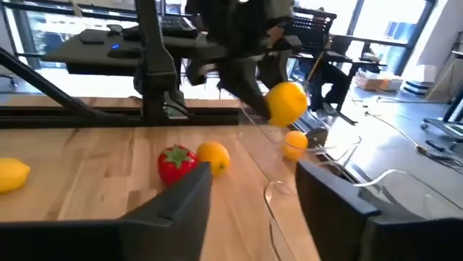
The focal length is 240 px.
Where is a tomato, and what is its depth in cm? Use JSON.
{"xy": [177, 160], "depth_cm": 38.4}
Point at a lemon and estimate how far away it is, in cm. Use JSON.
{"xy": [286, 96], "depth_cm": 26.8}
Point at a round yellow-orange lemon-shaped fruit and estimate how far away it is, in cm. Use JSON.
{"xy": [211, 152], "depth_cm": 43.3}
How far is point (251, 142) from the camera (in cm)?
58.2
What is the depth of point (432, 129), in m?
3.333
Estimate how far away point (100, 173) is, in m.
0.415
